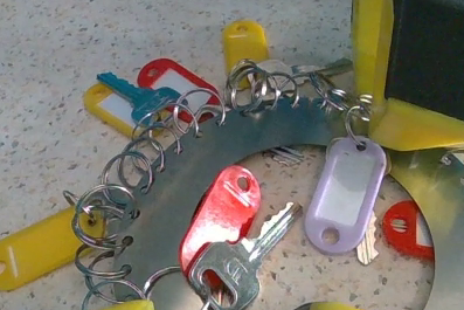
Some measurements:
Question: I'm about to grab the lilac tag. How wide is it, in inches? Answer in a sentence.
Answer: I'd say 0.9 in.

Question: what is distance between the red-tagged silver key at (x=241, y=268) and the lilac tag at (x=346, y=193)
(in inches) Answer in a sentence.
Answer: My estimate is 1.9 in.

